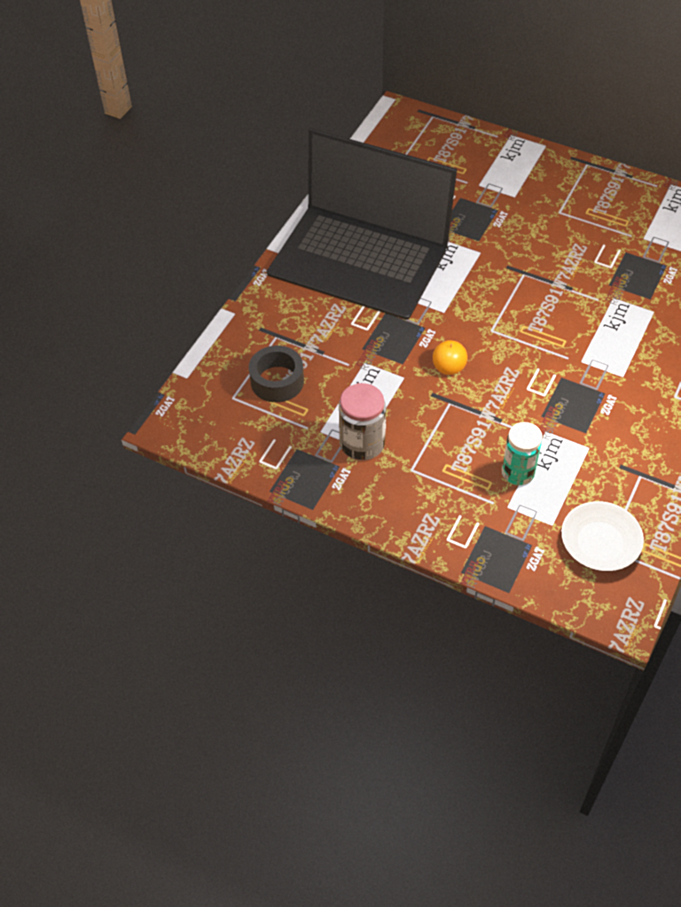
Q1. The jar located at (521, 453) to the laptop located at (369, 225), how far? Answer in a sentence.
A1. The estimated distance from the laptop located at (369, 225) to the jar located at (521, 453) is 0.74 m.

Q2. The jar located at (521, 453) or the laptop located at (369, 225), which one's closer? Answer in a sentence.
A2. For the laptop located at (369, 225) versus the jar located at (521, 453), closer to the camera is the jar.

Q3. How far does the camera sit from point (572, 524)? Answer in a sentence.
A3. Along the camera's viewing axis, point (572, 524) is 2.13 m out.

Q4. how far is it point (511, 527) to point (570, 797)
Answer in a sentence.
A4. Point (511, 527) and point (570, 797) sit about 0.80 m from each other.

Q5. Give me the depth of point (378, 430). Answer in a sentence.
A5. The range from the camera to point (378, 430) is 2.17 m.

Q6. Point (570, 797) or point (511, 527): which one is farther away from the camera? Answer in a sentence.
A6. Of point (570, 797) and point (511, 527), the camera is farther from point (570, 797).

